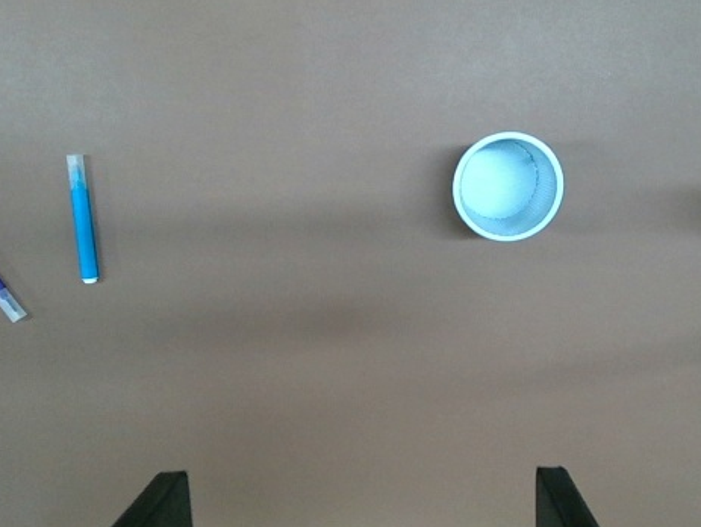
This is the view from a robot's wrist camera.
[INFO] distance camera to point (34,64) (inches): 23.4
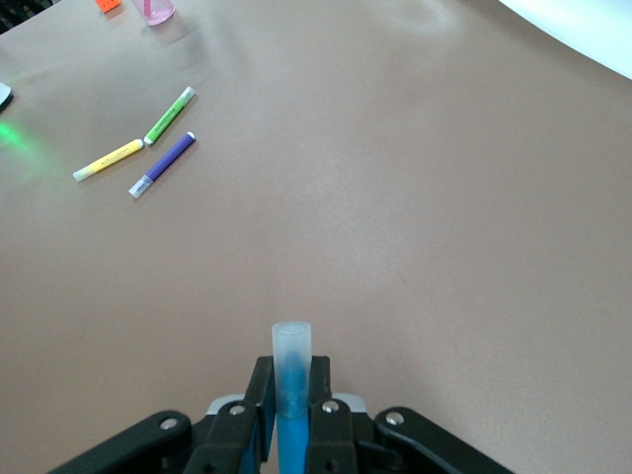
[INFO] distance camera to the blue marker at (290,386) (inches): 5.7
